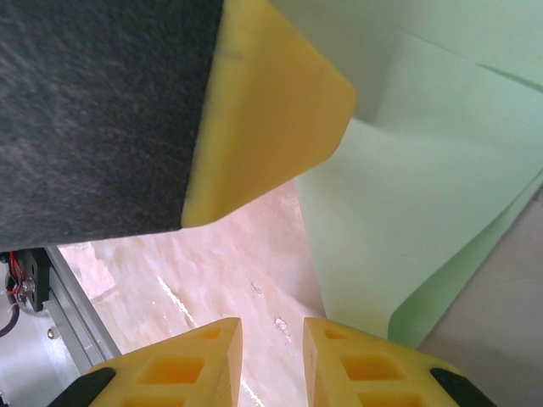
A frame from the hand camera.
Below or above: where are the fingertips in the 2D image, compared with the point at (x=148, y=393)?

above

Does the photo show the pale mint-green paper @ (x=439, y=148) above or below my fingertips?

above

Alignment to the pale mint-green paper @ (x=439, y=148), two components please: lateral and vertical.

37 millimeters to the right; 52 millimeters up

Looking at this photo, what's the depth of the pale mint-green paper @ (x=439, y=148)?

75 millimeters

